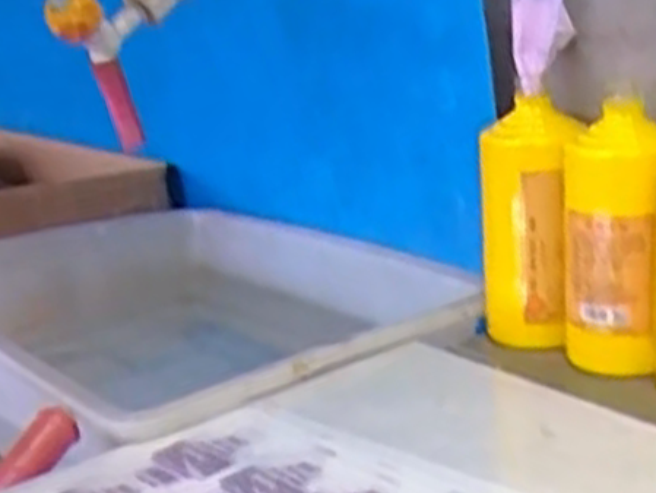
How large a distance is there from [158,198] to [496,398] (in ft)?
2.474

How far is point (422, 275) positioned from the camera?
3.749 feet

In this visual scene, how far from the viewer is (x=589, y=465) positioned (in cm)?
64.9

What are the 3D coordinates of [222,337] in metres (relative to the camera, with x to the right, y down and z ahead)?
(-0.109, 0.094, 1.172)

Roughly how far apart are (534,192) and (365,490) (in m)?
0.304

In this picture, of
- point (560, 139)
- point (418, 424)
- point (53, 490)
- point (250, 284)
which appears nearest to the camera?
point (53, 490)

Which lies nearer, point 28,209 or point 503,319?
point 503,319

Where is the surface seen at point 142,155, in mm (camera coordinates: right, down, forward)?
(-219, -106, 1348)

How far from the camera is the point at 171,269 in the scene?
1.190 meters

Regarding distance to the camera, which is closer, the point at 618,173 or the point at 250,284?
the point at 618,173

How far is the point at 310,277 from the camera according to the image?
1.180 meters

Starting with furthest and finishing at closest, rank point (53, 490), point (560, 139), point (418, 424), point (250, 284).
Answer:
point (250, 284), point (560, 139), point (418, 424), point (53, 490)

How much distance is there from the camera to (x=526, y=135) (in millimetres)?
870

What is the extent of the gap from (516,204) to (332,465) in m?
0.293

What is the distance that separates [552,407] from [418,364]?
0.115 m

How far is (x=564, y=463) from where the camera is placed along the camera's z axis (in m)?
0.664

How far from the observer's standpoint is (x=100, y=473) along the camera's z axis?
2.263 feet

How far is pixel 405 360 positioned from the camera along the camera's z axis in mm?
843

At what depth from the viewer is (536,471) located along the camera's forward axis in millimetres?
663

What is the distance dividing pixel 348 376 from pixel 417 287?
338 mm

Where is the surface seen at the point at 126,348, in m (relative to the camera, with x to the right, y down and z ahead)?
(-0.204, 0.103, 1.143)

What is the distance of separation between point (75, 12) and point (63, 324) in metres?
0.382
